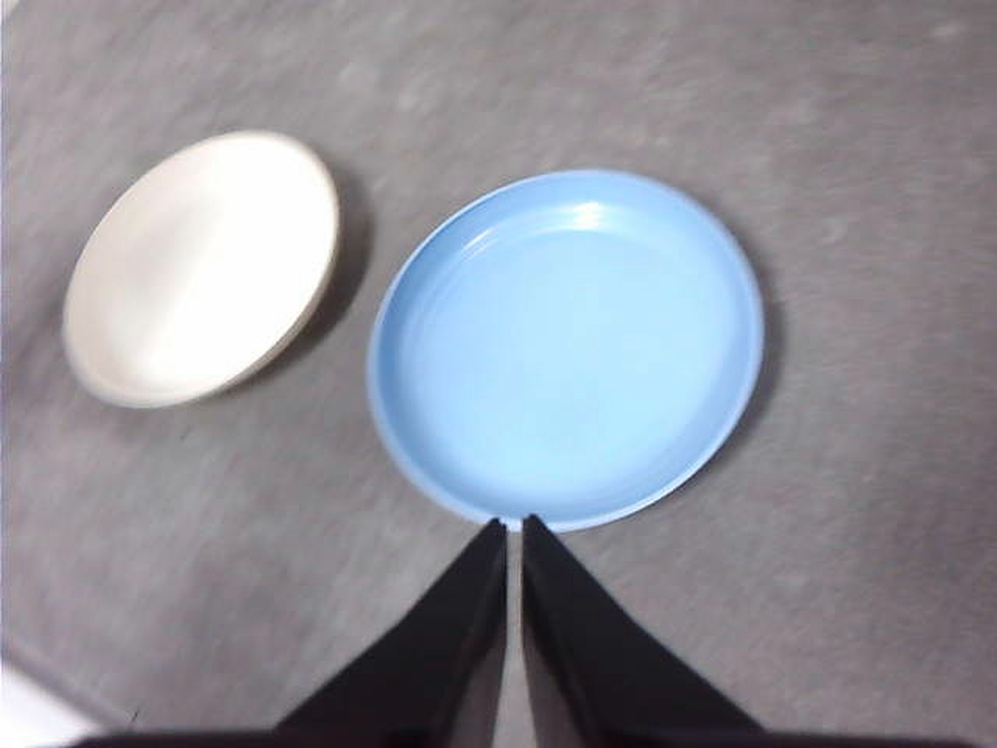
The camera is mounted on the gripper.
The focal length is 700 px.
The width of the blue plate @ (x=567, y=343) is 199 millimeters.
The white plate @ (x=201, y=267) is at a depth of 477 millimeters.
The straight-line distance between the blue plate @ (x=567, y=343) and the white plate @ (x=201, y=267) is 267 millimeters.
